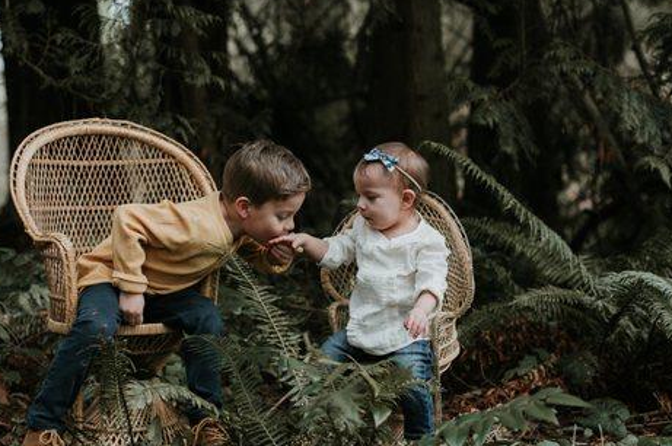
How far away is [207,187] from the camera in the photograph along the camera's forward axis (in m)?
4.21

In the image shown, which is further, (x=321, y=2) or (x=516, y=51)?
(x=321, y=2)

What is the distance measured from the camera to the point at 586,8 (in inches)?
275

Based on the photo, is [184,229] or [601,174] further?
[601,174]

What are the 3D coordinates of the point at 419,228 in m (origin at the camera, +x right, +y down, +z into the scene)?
(0.32, 0.02, 3.76)

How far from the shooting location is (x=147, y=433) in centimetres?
363

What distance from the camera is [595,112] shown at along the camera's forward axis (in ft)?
18.9

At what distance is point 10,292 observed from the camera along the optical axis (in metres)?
5.12

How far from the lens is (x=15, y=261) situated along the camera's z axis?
17.4 ft

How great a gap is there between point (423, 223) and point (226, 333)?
4.56 ft

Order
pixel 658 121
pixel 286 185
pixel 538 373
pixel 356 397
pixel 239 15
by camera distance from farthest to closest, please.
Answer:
pixel 239 15 > pixel 658 121 > pixel 538 373 > pixel 286 185 > pixel 356 397

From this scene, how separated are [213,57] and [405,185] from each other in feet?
7.02

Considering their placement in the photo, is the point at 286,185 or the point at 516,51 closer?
the point at 286,185

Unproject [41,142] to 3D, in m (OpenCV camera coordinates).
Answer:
(-1.21, -0.33, 3.98)

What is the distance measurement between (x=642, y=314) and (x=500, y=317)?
2.04 ft

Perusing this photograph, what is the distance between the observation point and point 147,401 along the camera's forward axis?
10.2 feet

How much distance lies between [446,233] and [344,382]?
1.10 meters

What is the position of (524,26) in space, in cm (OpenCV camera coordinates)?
(111, -116, 582)

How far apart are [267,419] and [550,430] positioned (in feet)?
4.73

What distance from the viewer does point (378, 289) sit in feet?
12.2

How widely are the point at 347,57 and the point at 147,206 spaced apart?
13.0 feet

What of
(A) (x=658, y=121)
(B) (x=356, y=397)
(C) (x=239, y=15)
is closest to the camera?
(B) (x=356, y=397)

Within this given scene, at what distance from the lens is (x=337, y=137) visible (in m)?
7.56
